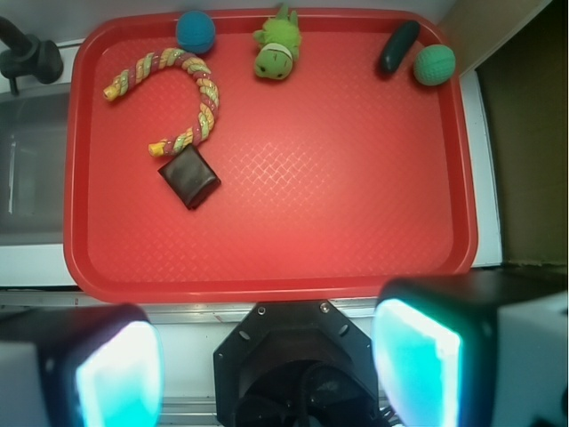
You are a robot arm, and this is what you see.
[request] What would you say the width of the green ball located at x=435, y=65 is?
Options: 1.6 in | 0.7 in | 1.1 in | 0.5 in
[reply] 1.6 in
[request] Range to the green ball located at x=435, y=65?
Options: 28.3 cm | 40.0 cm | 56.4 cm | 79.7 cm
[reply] 28.3 cm
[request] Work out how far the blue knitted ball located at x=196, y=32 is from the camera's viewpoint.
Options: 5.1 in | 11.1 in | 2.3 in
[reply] 11.1 in
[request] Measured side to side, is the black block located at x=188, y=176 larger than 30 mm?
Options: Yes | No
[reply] Yes
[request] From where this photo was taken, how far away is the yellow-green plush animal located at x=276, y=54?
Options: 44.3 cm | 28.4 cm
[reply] 28.4 cm
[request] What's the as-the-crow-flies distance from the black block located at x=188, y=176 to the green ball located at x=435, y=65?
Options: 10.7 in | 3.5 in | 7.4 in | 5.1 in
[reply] 10.7 in
